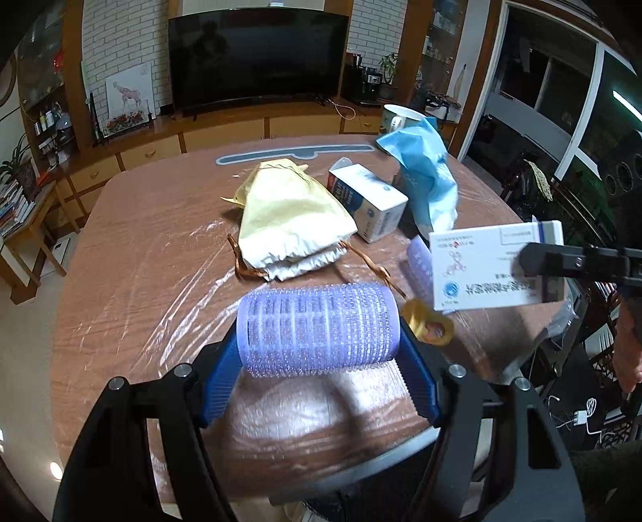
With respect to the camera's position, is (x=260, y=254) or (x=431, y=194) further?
(x=431, y=194)

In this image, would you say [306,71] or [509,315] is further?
[306,71]

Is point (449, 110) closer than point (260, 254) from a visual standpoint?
No

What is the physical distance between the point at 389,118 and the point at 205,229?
343 millimetres

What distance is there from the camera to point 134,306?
16.9 cm

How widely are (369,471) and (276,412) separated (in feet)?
0.237

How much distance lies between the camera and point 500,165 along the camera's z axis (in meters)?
2.188

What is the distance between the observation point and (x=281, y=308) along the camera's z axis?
0.099 m

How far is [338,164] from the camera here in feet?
0.858

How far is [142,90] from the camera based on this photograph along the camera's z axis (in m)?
1.127

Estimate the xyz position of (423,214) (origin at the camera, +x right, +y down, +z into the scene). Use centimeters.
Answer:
(10.8, -5.1, 23.6)

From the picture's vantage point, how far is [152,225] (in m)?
0.232

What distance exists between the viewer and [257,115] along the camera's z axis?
1.381 metres

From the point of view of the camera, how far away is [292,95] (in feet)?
4.938

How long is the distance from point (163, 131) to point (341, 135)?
1440 mm

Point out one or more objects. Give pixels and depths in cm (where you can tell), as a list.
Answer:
- gold ring (427,323)
- purple hair roller (317,329): 9.5 cm

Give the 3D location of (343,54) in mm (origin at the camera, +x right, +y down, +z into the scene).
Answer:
(181, -1547, 1328)

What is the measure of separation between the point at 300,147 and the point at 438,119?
2331 millimetres
